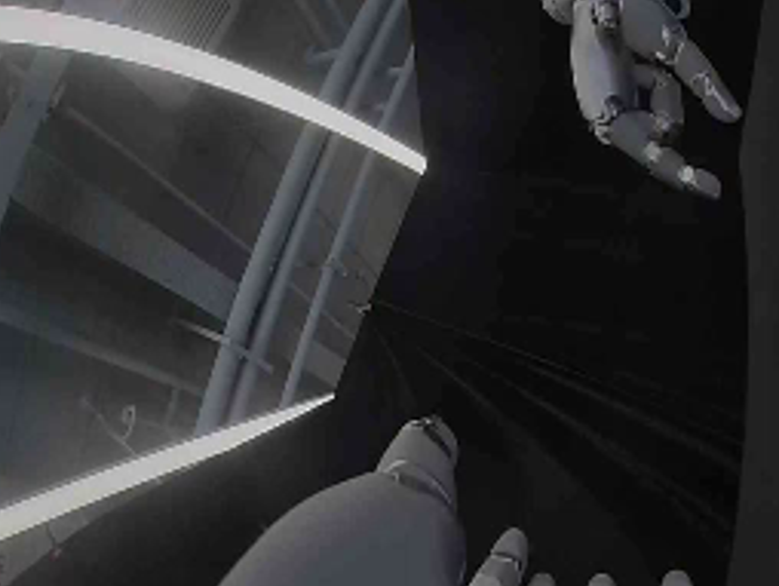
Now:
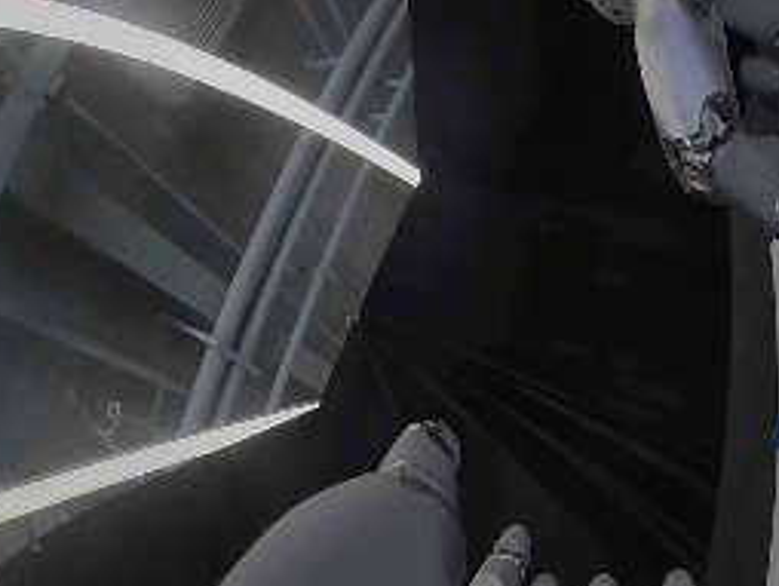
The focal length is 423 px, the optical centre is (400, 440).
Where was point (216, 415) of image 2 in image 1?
[230, 413]
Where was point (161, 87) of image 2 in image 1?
[162, 91]
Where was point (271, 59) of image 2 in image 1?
[271, 56]
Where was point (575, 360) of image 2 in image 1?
[589, 338]
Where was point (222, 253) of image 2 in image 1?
[230, 251]
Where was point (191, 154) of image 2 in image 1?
[196, 156]
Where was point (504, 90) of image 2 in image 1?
[508, 72]
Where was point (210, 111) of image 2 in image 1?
[212, 111]
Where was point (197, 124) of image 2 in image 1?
[200, 124]
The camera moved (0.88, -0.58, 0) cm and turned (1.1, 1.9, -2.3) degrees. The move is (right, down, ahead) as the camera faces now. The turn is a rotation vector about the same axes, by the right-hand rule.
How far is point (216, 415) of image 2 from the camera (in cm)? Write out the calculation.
Same point in image 1: (230, 413)
Lens distortion: too large to triangulate
Depth by eye ≈ 235.5 cm
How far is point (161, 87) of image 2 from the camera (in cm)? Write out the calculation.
Same point in image 1: (162, 91)
Lens distortion: too large to triangulate
Depth by eye ≈ 171.5 cm
